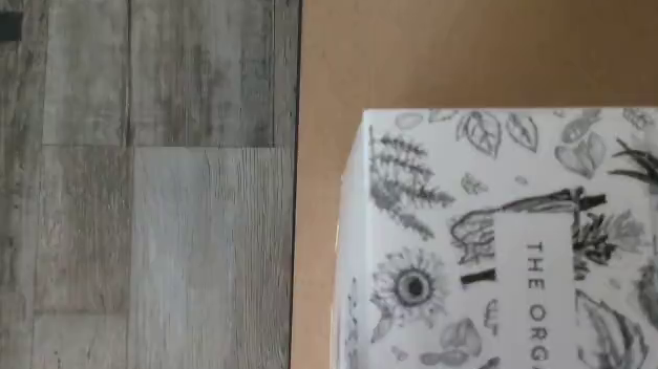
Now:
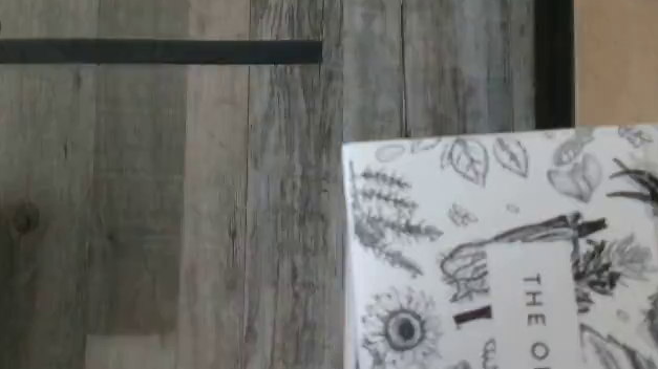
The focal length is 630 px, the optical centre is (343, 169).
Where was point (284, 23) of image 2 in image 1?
out of view
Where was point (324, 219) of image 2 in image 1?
[13, 242]
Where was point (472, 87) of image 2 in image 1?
[221, 71]
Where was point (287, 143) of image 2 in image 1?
out of view
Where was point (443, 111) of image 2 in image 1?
[181, 102]
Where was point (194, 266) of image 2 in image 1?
out of view
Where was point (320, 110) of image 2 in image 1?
[15, 102]
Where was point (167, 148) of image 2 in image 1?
out of view
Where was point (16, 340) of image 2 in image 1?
out of view
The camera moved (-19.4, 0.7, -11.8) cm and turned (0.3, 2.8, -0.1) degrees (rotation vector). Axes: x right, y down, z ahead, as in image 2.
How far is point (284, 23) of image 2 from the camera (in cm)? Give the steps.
Match in image 1: out of view, so can't triangulate
Depth by eye ≈ 48.9 cm
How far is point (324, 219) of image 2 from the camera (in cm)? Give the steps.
Match in image 1: (13, 242)
Lens distortion: small
With the camera's turn undone = (13, 242) rotated by (-0.3, -2.8, 0.1) degrees = (-28, 247)
Shift in x = -28 − 324 = -352 px
Pixels from centre = -28 − 343 = -371 px
Depth = (focal length × move right − pixels from centre × move ahead) / shift = (630 × (-19.4) − (-371) × (-11.8)) / (-352) = (-12222 − 4377.8) / (-352) = -16599.8 / (-352) = 47.2 cm
